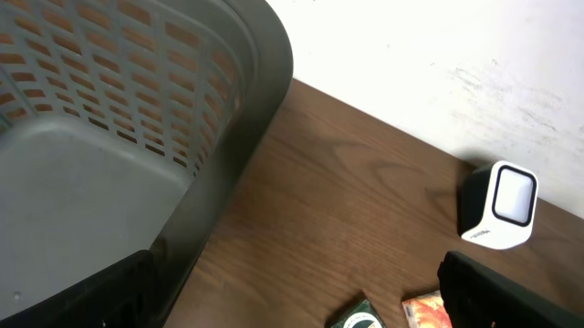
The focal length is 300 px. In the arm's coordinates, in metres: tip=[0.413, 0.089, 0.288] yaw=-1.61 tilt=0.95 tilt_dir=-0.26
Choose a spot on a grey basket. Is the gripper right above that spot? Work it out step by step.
Grey basket: at (132, 76)
Spot straight below the gripper: (218, 300)
Offset right in the picture ≈ -0.106 m
Offset up in the picture ≈ 0.169 m
Picture right, in the arm's axes = (cos(yaw), sin(yaw)) = (cos(-1.61), sin(-1.61)) = (-0.039, -0.999)
Picture up, in the arm's axes = (-sin(yaw), cos(yaw)) = (0.999, -0.039)
Move = offset right × picture right + offset up × picture up = -0.106 × (-0.039, -0.999) + 0.169 × (0.999, -0.039) = (0.173, 0.099) m
Goal = tip + move = (0.413, 0.089) + (0.173, 0.099) = (0.586, 0.188) m
Distance to move = √(0.173² + 0.099²) = 0.199 m
Lined up (within 0.02 m)? 0.199 ≥ 0.02, so no
